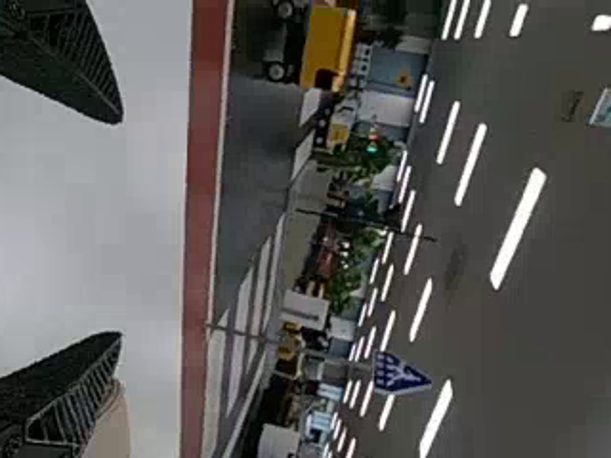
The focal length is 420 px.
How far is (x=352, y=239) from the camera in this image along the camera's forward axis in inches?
412.64

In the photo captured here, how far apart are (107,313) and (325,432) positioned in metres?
9.524

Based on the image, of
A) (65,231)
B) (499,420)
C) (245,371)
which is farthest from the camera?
(245,371)

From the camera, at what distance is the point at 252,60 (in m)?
3.460

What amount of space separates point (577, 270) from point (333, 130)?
19.856 ft

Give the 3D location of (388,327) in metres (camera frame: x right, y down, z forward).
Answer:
(1.658, 1.982, 8.412)

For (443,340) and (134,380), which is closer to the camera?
(134,380)

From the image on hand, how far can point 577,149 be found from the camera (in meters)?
3.445

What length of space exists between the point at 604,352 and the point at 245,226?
3.056m

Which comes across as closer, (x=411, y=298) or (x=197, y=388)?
(x=197, y=388)

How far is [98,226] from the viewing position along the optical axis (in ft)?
1.370

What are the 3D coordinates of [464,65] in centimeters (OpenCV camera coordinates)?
(320.7, -329.8, 844.7)

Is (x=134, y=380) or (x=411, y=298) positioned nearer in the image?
(x=134, y=380)

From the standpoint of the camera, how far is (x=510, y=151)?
4.990 meters

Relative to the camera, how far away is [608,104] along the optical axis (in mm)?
2682

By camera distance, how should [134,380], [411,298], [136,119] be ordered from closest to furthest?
[136,119] → [134,380] → [411,298]

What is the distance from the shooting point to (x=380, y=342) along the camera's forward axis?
8.847 m

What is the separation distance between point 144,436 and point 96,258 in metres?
0.397

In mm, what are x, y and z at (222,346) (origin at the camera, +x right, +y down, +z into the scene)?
(-861, 1213, 4234)

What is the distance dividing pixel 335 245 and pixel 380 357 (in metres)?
6.829

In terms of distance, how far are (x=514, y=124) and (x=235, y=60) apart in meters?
3.610

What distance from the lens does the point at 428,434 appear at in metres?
5.105

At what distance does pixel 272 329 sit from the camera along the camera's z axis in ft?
23.425
